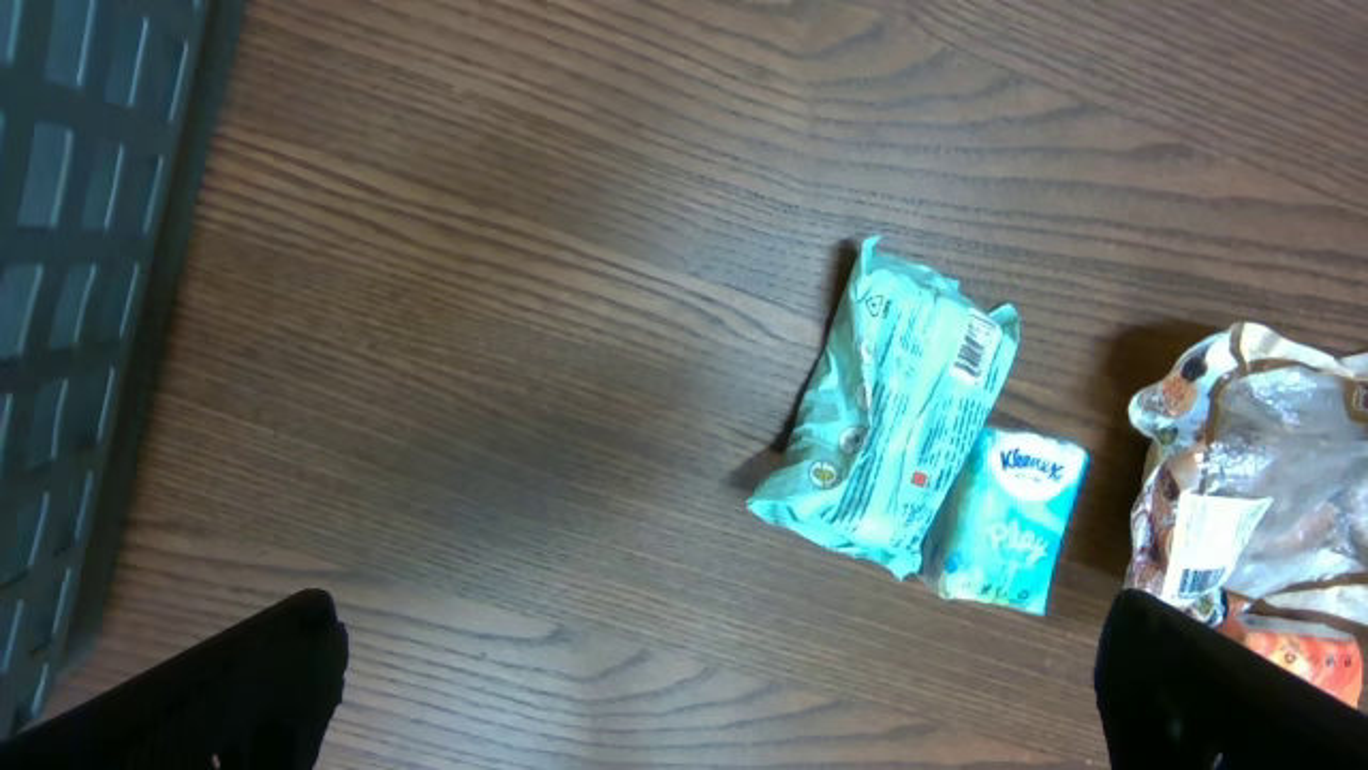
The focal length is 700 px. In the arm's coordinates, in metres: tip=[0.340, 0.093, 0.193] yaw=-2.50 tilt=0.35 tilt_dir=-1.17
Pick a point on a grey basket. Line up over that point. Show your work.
Grey basket: pixel (112, 63)
Where the gripper would land: (642, 410)
Offset right in the image ≈ -0.146 m
Offset up in the image ≈ 0.108 m
Image right, in the arm's axes = (cos(yaw), sin(yaw)) = (cos(-2.50), sin(-2.50)) = (-0.801, -0.598)
Image up, in the arm's axes = (-sin(yaw), cos(yaw)) = (0.598, -0.801)
Move = offset right × image right + offset up × image up = -0.146 × (-0.801, -0.598) + 0.108 × (0.598, -0.801) = (0.182, 0.001) m
New position = tip + move = (0.340, 0.093) + (0.182, 0.001) = (0.522, 0.094) m
Length of the move = √(0.182² + 0.001²) = 0.182 m
Already lined up (within 0.02 m)? 0.182 ≥ 0.02, so no
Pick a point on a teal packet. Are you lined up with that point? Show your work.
Teal packet: pixel (909, 375)
Where the gripper would land: (642, 410)
Offset right in the image ≈ 0.105 m
Offset up in the image ≈ 0.018 m
Image right, in the arm's axes = (cos(yaw), sin(yaw)) = (cos(-2.50), sin(-2.50)) = (-0.801, -0.598)
Image up, in the arm's axes = (-sin(yaw), cos(yaw)) = (0.598, -0.801)
Move = offset right × image right + offset up × image up = 0.105 × (-0.801, -0.598) + 0.018 × (0.598, -0.801) = (-0.073, -0.077) m
New position = tip + move = (0.340, 0.093) + (-0.073, -0.077) = (0.267, 0.016) m
Length of the move = √((-0.073)² + (-0.077)²) = 0.106 m
Lined up (within 0.02 m)? 0.106 ≥ 0.02, so no
